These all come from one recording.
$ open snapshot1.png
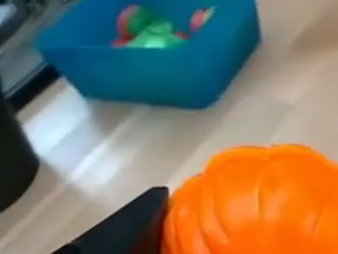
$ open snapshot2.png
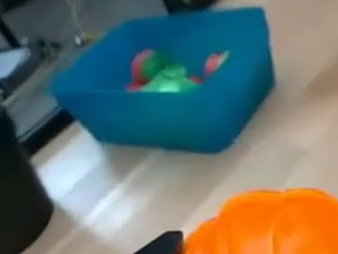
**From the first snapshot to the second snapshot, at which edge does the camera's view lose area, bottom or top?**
Bottom.

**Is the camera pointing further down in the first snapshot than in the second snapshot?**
Yes.

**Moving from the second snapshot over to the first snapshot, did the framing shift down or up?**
Down.

